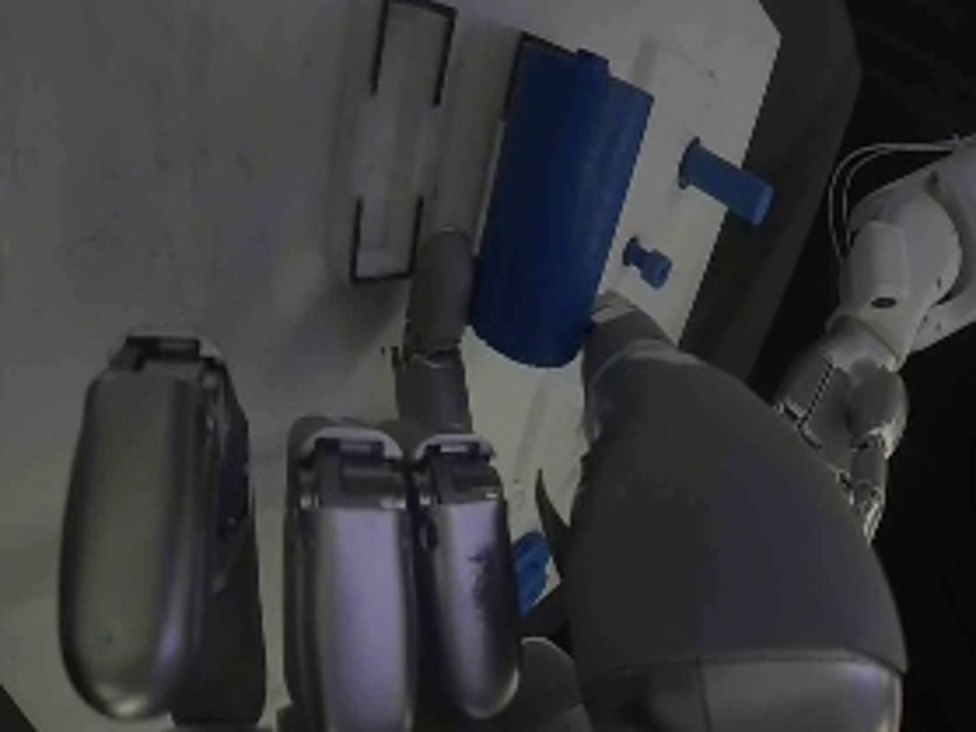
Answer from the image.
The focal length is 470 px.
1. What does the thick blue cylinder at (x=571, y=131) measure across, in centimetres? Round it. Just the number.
3
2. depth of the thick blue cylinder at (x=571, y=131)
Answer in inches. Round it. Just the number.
4
